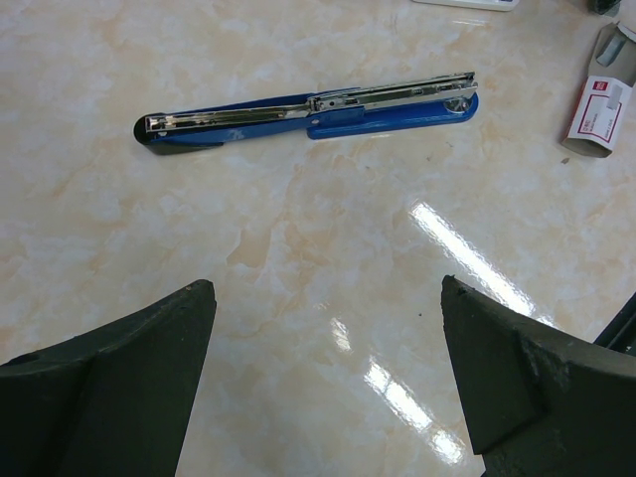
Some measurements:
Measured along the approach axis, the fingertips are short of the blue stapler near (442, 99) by 8.6 inches.
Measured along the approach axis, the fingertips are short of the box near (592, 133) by 7.6 inches.
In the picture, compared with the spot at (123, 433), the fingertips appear higher.
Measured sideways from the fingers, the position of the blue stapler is 3.8 inches right.
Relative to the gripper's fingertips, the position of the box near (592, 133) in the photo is higher.
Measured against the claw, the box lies right.
